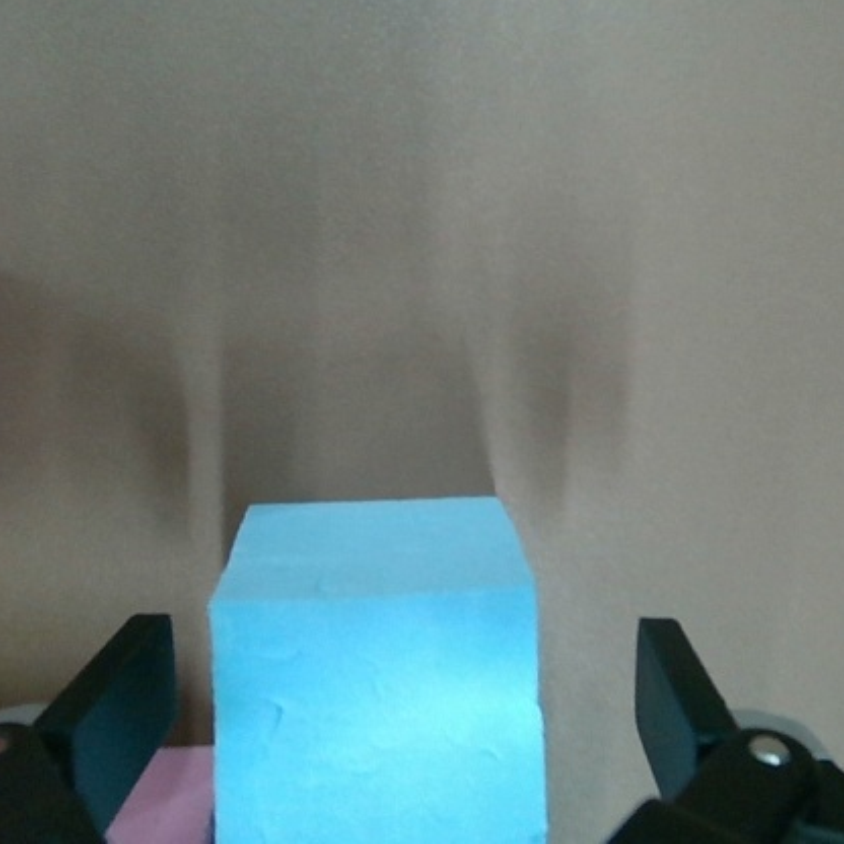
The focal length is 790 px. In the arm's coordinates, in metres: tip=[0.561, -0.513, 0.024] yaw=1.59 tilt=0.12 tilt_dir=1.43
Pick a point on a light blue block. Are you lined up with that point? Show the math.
Light blue block: at (378, 672)
Spot straight below the gripper: (405, 662)
Offset right in the image ~ -0.006 m
Offset up in the image ~ 0.016 m
Image right, in the arm's axes = (cos(yaw), sin(yaw)) = (cos(1.59), sin(1.59)) = (-0.019, 1.000)
Image up, in the arm's axes = (-sin(yaw), cos(yaw)) = (-1.000, -0.019)
Move = offset right * image right + offset up * image up = -0.006 * (-0.019, 1.000) + 0.016 * (-1.000, -0.019) = (-0.016, -0.006) m
Goal = tip + move = (0.561, -0.513) + (-0.016, -0.006) = (0.545, -0.519) m
Distance to move = sqrt((-0.016)**2 + (-0.006)**2) = 0.017 m
Lined up (within 0.02 m)? 0.017 < 0.02, so yes
